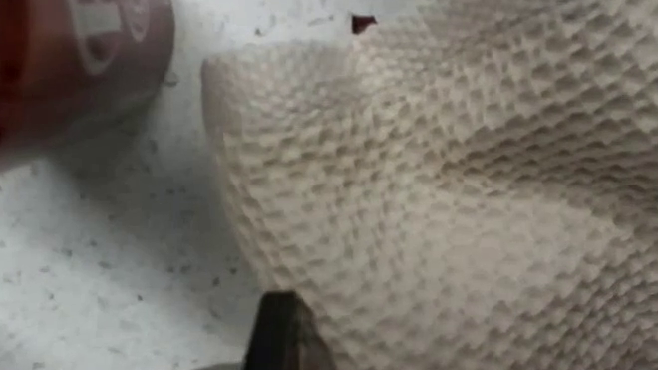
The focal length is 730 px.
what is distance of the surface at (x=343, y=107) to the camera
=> It's roughly 6.3in from the lens.
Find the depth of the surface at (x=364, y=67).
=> About 6.5in from the camera.
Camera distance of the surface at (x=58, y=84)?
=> Estimated at 4.5in.
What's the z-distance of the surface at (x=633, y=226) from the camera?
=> The camera is 6.4in from the surface at (x=633, y=226).
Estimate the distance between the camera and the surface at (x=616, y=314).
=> About 6.5in.
